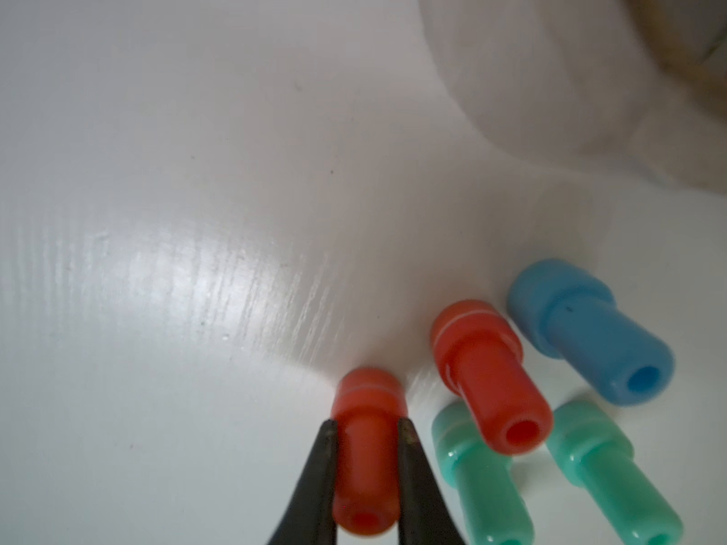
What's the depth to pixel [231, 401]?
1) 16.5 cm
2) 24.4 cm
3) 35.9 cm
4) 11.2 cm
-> 4) 11.2 cm
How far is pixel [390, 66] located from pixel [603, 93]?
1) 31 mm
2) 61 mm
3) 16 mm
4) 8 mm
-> 2) 61 mm
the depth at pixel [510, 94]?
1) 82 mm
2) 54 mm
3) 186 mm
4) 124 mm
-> 1) 82 mm
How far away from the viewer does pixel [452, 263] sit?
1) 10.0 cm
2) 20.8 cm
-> 1) 10.0 cm
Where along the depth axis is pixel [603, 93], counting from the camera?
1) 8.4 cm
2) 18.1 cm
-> 1) 8.4 cm
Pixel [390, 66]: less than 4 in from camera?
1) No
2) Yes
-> 2) Yes
